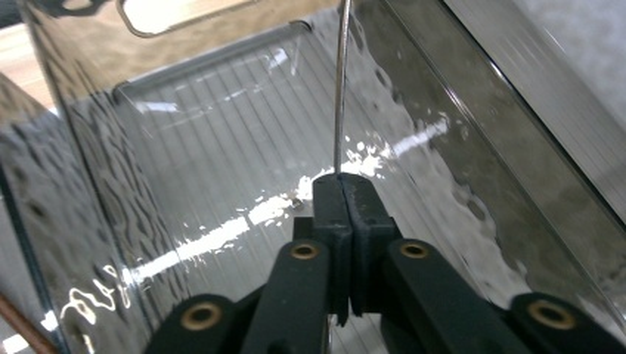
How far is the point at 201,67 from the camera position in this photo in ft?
0.736

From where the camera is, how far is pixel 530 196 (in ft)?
0.448

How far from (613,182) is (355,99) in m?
0.195

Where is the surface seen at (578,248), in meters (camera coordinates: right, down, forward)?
(0.120, 0.032, 0.144)

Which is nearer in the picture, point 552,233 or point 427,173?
point 552,233

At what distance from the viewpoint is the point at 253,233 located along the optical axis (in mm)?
191

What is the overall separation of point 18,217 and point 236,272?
3.99 inches

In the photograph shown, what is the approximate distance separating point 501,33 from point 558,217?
0.186m

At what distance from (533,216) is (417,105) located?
82mm

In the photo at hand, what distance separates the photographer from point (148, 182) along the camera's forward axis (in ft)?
0.635

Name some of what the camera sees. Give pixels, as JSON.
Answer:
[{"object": "thin metal utensil", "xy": [340, 89]}]

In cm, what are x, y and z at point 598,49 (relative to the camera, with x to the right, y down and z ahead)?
(21.5, -9.6, 23.9)

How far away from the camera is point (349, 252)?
7.9 cm

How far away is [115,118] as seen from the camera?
0.637ft

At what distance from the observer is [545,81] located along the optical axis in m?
0.252

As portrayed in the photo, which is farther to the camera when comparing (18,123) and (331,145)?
(331,145)

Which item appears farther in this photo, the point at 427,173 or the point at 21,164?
the point at 427,173

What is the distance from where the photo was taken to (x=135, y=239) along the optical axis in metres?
0.152
